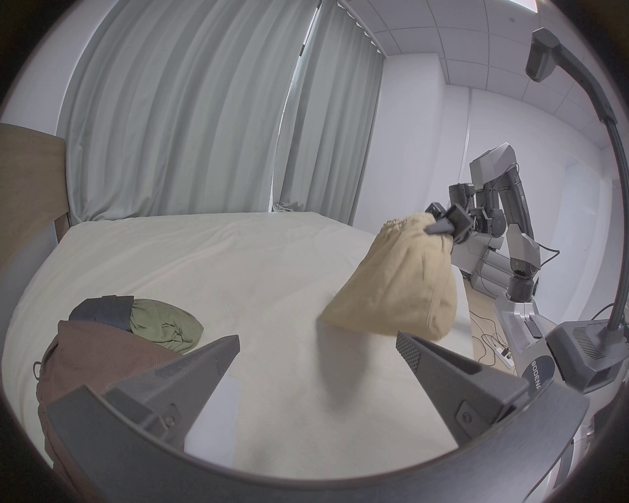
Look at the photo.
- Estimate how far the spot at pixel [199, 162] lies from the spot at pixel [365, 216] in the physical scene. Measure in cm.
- 202.0 cm
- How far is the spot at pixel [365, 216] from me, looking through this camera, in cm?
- 228.9 cm
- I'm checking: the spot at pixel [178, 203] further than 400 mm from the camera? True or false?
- true
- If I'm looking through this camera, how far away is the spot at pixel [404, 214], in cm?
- 205.8 cm
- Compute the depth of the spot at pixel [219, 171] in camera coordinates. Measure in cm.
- 99.5 cm
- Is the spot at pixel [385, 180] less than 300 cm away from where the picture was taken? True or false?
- true
